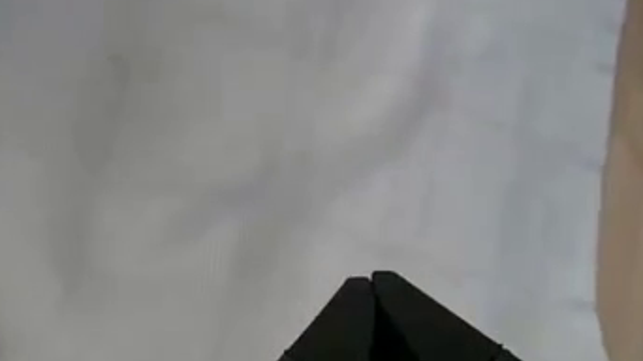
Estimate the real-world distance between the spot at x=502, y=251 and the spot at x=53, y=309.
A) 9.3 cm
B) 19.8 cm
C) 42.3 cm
B
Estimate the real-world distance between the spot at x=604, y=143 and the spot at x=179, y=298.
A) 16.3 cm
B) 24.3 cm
B
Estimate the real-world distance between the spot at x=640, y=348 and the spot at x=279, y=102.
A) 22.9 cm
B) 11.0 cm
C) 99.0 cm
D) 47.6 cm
A
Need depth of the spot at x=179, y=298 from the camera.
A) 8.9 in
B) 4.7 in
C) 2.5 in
A
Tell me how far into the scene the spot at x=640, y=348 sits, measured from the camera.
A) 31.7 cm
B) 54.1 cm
A
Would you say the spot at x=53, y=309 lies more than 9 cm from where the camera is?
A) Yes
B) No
A
